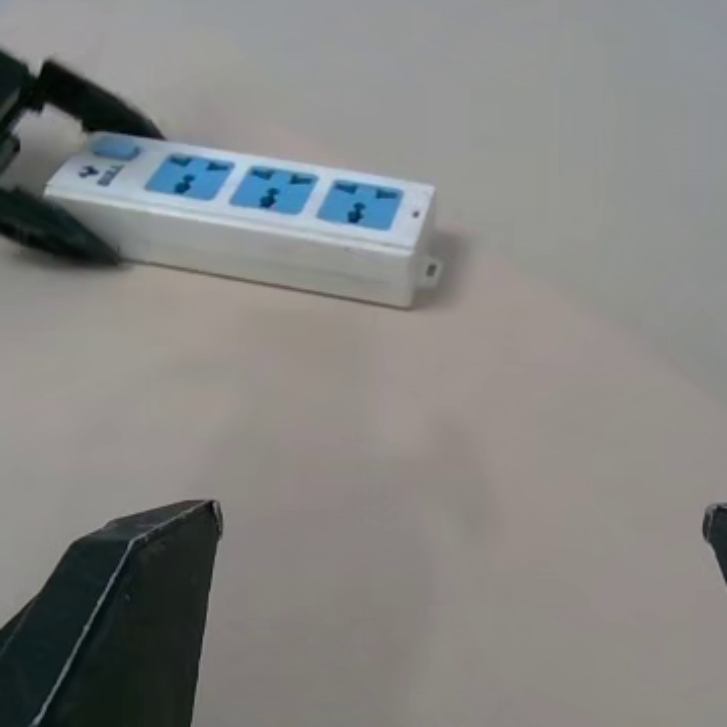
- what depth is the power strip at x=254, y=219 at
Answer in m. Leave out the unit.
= 0.356
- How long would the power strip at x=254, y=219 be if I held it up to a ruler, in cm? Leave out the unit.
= 17.5
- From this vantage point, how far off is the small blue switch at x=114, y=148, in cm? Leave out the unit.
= 38.7
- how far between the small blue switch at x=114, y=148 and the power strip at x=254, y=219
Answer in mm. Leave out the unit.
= 91
